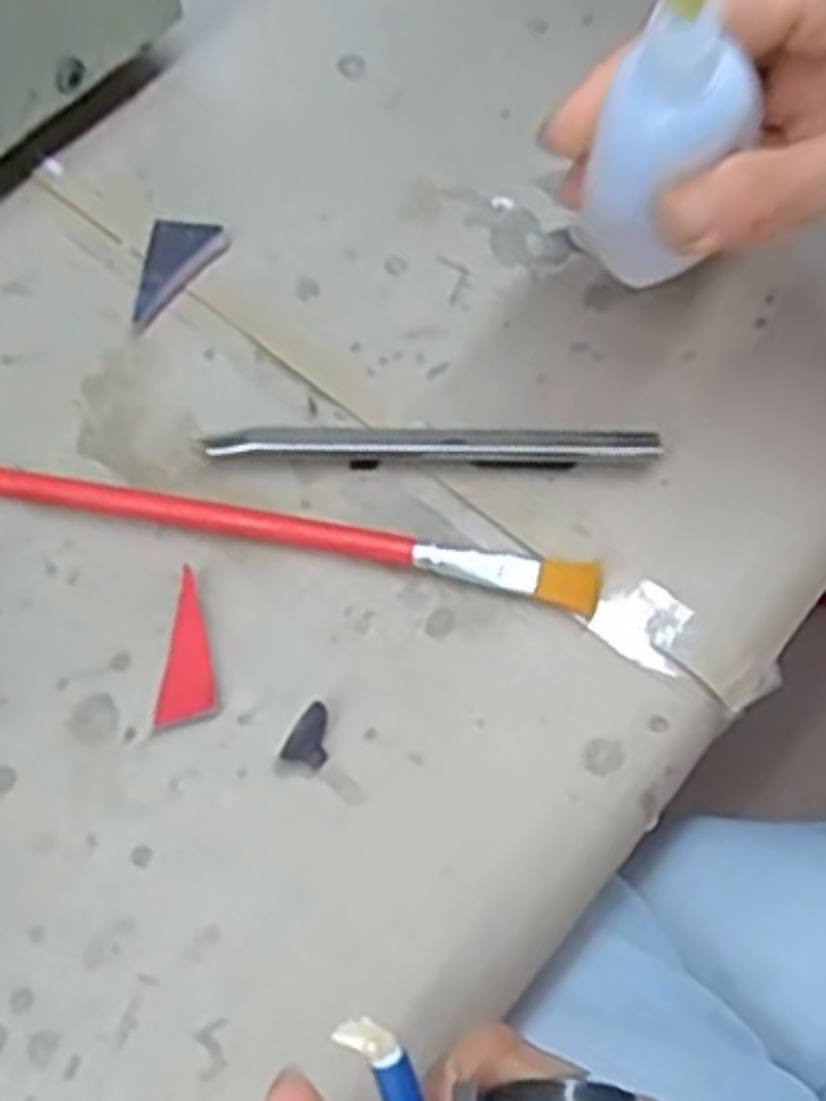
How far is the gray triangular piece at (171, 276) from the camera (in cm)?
35.8
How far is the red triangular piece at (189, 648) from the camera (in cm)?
31.9
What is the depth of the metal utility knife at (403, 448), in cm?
33.8
